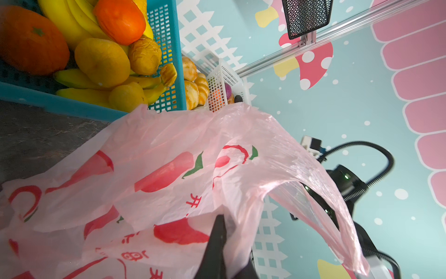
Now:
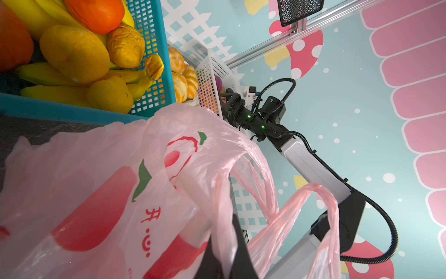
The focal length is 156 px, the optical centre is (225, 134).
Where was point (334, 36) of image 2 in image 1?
[344, 48]
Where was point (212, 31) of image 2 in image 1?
[223, 42]
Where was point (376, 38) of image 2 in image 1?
[387, 51]
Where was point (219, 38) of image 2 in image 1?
[230, 49]
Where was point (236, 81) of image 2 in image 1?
[245, 89]
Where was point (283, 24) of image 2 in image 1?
[290, 37]
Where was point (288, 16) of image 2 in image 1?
[296, 29]
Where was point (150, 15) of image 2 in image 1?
[168, 29]
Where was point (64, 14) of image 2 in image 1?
[96, 28]
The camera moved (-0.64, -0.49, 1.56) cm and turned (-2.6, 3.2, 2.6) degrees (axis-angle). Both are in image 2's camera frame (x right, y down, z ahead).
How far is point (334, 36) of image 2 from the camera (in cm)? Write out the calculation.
In image 1: (344, 48)
Lens distortion: small, but non-square pixels can throw off triangulation
Estimated depth ≈ 60.7 cm
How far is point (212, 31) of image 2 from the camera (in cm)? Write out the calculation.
In image 1: (223, 42)
Lens distortion: small, but non-square pixels can throw off triangulation
Estimated depth ≈ 56.4 cm
